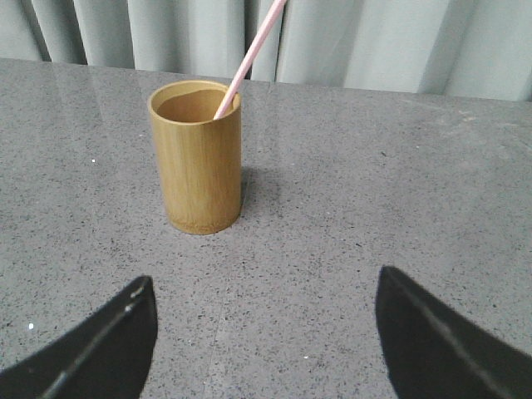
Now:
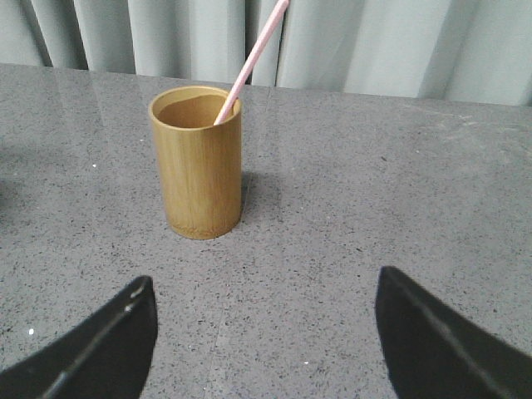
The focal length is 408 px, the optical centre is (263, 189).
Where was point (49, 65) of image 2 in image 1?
[47, 60]
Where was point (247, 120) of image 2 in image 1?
[246, 115]
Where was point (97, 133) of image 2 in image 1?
[96, 128]
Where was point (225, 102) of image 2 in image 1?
[225, 97]
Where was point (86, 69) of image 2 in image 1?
[84, 64]
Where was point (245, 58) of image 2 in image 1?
[245, 53]
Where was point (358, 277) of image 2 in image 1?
[358, 272]
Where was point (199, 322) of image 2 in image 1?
[199, 317]
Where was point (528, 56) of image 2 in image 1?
[528, 52]
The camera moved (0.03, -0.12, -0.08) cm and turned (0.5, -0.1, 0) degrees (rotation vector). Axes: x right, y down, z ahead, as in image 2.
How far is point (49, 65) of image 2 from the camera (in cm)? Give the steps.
Same point in image 1: (47, 60)
Lens distortion: small
Corrected for the turn = (47, 60) rotated by (-0.5, 0.1, 0) degrees = (48, 64)
Disparity in x = 48 - 49 = -1 px, too small to triangulate
Depth by eye: about 72.7 cm
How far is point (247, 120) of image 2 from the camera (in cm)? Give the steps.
Same point in image 1: (246, 115)
Lens distortion: small
Corrected for the turn = (246, 115) rotated by (-0.5, 0.1, 0) degrees = (247, 119)
Disparity in y = 119 - 120 = -1 px, too small to triangulate
Depth by eye: about 60.4 cm
